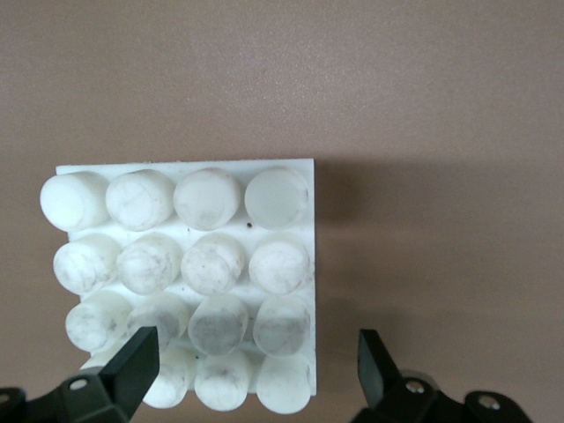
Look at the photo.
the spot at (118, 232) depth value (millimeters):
167
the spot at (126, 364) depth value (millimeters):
120
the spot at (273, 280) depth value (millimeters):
157
